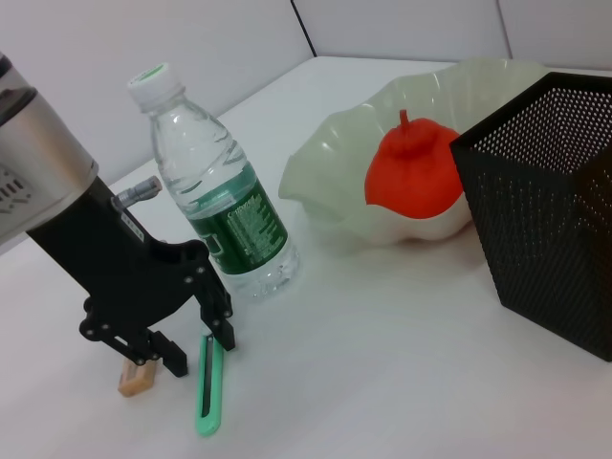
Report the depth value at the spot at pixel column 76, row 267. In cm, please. 31.9 cm.
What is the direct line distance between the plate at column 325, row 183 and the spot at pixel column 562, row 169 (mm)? 210 mm.
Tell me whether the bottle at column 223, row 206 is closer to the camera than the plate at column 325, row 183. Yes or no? Yes.
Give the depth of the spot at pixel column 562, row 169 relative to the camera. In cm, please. 31.5 cm.
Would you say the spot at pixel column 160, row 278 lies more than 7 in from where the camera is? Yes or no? Yes.
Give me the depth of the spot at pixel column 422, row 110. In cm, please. 51.2 cm.
